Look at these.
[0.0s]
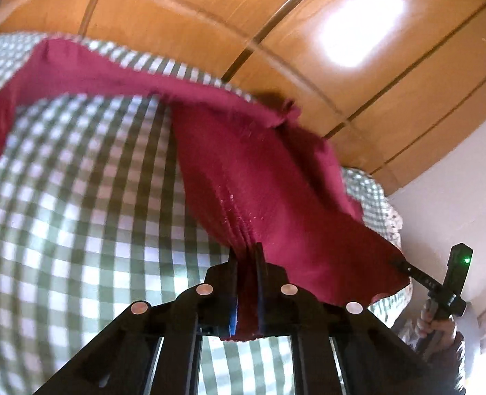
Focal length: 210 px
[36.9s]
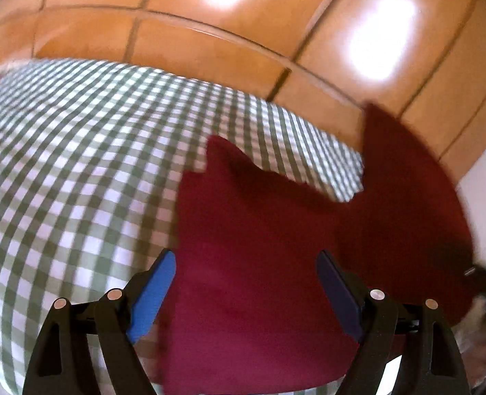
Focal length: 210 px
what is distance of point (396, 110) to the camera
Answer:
About 49.5 cm
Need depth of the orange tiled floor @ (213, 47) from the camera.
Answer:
About 39.0 cm
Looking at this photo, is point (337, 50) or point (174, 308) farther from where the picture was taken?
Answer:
Point (337, 50)
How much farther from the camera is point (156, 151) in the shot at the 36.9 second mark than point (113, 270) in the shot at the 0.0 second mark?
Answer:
11.0 cm
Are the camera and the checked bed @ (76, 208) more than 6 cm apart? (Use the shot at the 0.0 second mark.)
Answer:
Yes
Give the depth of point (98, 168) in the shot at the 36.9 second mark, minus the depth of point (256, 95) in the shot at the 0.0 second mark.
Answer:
-31.1 cm
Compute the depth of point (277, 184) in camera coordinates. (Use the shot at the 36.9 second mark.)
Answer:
About 28.0 cm
